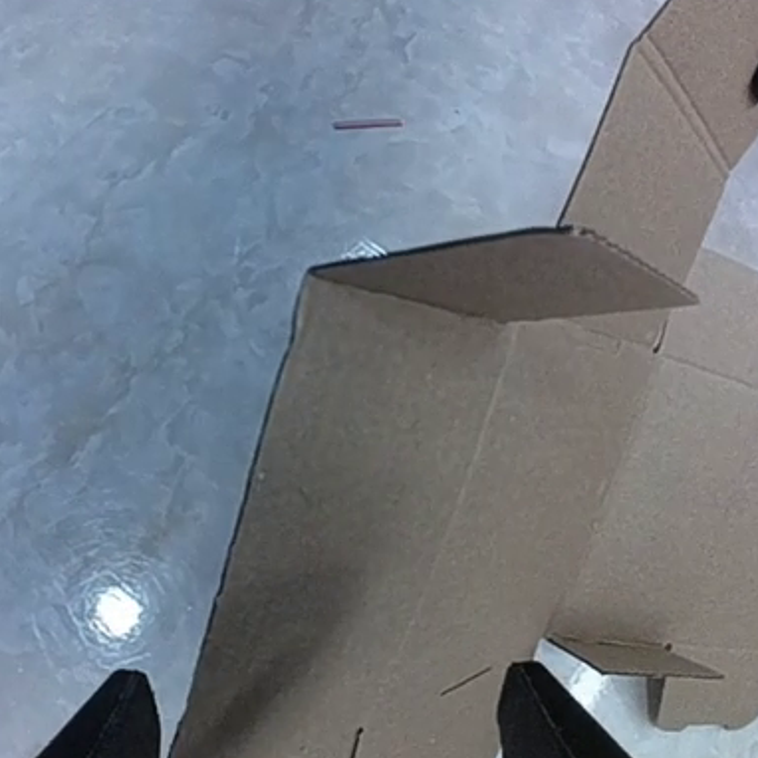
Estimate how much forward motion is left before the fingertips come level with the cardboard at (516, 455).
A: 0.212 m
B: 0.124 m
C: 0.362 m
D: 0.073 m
D: 0.073 m
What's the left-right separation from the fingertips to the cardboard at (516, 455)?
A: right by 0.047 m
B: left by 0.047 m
A: right by 0.047 m
